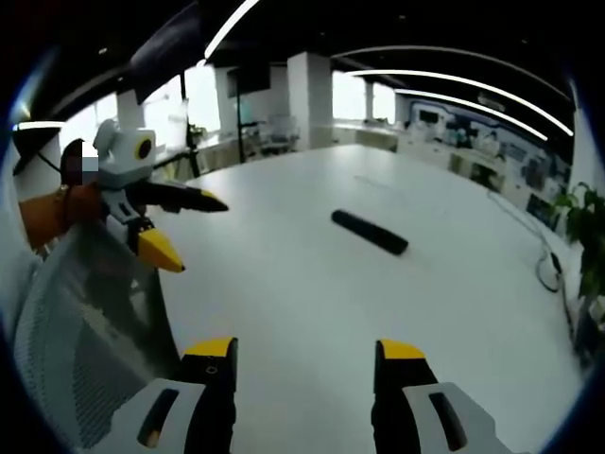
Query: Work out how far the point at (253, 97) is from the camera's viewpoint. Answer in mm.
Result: About 2905 mm.
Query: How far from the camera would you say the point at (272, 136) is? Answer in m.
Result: About 2.774 m.
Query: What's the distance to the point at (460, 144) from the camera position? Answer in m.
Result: About 2.513 m.
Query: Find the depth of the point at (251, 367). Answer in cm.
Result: About 16.6 cm.
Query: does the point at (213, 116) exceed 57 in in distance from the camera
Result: Yes.
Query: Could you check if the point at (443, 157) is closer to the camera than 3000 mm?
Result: Yes.
